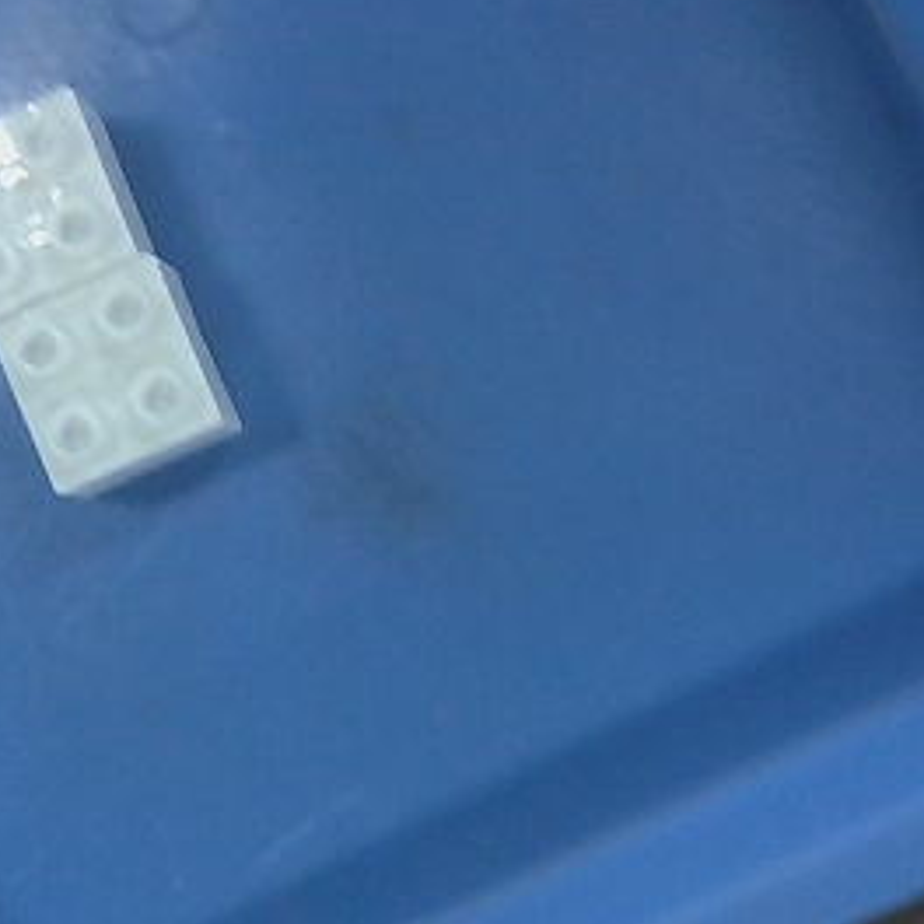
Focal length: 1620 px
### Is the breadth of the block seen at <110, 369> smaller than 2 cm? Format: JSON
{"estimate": false}

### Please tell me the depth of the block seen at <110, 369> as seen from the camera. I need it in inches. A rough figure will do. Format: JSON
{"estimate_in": 11}

